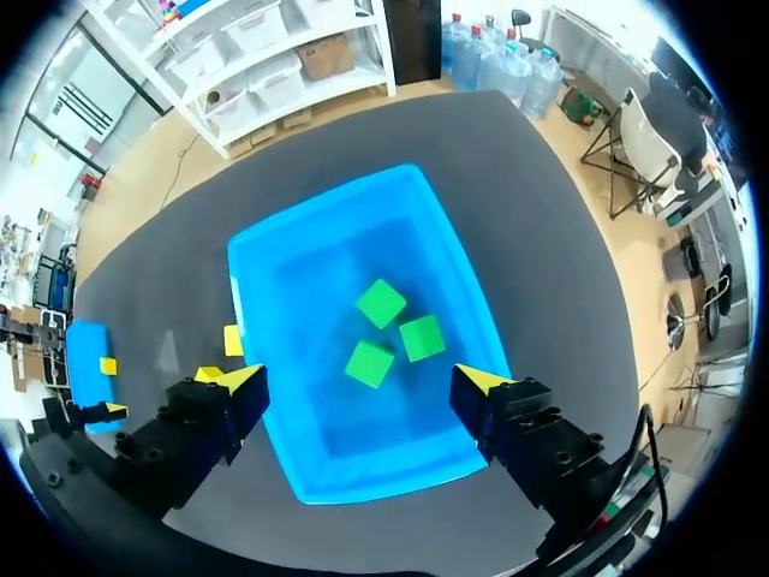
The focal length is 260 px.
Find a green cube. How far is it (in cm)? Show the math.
Pixel: (423, 339)
Endpoints: (403, 344), (440, 332)
Size in pixels = √((440 − 403)² + (344 − 332)²) = 39 px
True size ≈ 2.9 cm
Distance from the camera = focal length × true size ÷ size in pixels = 260 × 2.9 ÷ 39 = 19.3 cm
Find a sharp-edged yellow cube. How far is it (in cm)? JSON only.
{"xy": [233, 348], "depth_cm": 21.5}
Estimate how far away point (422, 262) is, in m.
0.230
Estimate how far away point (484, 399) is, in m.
0.074
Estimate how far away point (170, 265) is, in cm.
29.8
